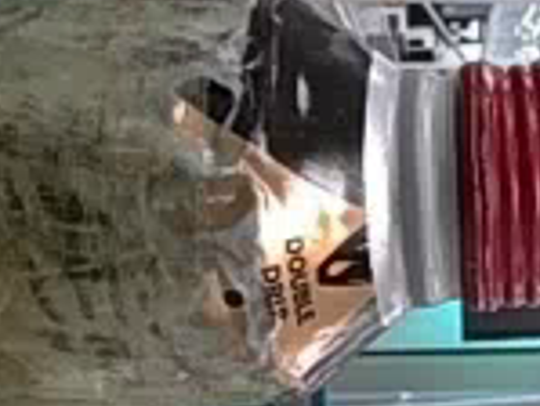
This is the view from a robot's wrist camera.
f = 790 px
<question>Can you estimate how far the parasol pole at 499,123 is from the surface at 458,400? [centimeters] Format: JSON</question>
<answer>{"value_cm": null}</answer>
<question>Give a pixel on the red-capped bottle, and its distance along the optical axis in centimeters. Format: JSON</question>
<answer>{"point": [106, 193], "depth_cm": 11.5}</answer>
<question>Find the depth of the surface at 208,183. [centimeters] Format: JSON</question>
<answer>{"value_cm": 11.2}</answer>
